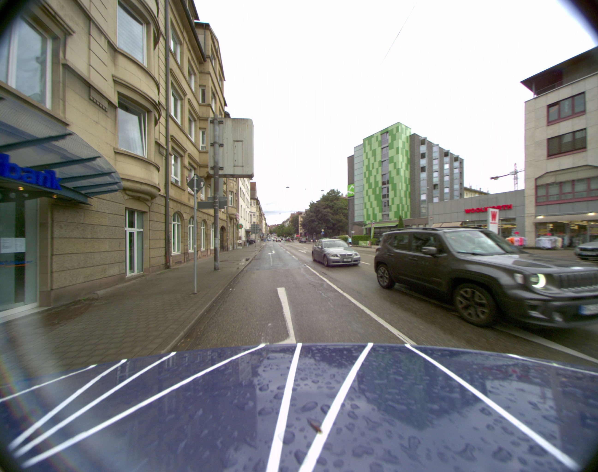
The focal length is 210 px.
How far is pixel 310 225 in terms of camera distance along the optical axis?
6970 cm

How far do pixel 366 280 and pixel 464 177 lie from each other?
202 ft

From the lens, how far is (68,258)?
5.11 meters

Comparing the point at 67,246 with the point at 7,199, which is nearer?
the point at 7,199

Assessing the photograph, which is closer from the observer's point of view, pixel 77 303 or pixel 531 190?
pixel 77 303

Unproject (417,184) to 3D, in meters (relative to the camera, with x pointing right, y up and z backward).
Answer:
(22.32, 10.31, -39.90)

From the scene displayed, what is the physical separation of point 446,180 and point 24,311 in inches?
2431

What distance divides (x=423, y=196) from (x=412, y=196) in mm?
2330

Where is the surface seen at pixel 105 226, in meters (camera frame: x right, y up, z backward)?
(-5.84, 0.35, -6.28)

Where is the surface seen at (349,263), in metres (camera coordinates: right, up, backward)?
(2.34, -1.20, -10.00)

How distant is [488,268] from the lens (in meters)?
3.57

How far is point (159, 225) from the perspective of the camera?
30.6 feet

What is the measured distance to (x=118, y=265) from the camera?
267 inches

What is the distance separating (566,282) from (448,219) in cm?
2778

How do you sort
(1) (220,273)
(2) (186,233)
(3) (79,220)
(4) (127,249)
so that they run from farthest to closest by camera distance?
1. (2) (186,233)
2. (1) (220,273)
3. (4) (127,249)
4. (3) (79,220)

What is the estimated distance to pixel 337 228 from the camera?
7325 cm

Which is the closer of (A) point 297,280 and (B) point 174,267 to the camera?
(A) point 297,280

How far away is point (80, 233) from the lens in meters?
5.45

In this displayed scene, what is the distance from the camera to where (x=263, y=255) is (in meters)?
20.7

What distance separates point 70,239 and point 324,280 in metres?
7.51

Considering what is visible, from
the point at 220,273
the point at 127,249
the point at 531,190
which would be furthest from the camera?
the point at 531,190

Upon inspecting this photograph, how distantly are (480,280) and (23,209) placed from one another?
8430mm

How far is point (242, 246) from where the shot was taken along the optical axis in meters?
35.1
